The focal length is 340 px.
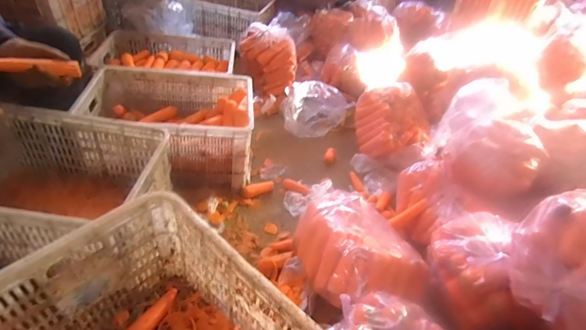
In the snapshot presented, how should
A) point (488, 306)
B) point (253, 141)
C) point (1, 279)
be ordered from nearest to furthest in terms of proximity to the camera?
point (1, 279)
point (488, 306)
point (253, 141)

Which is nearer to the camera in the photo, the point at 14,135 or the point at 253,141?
the point at 14,135

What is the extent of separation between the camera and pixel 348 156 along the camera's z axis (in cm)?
133.1

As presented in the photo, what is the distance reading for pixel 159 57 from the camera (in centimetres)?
131.5

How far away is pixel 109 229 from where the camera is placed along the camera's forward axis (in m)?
0.648

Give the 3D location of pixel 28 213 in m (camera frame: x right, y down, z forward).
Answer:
(-0.489, 0.090, 0.633)

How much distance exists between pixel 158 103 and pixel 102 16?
0.446 m

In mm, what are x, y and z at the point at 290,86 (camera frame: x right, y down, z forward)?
(-10, -334, 1459)

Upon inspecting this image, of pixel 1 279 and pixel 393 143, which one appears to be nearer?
pixel 1 279

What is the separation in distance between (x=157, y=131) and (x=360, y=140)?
769 millimetres

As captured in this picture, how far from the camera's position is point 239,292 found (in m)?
0.647

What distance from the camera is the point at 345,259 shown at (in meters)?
0.759

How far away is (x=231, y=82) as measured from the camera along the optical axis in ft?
4.074

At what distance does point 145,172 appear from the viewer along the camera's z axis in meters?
0.787

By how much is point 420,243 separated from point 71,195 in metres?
1.028

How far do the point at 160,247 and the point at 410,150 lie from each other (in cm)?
93.5

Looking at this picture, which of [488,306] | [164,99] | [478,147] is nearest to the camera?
[488,306]

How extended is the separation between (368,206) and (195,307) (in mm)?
513

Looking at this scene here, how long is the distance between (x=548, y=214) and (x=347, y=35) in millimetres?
1346

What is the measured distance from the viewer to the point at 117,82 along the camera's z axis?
1139 mm

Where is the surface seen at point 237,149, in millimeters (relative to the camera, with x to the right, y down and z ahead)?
(-167, -47, 1035)

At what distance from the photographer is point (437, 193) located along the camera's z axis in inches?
42.73

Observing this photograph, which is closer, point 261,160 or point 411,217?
point 411,217
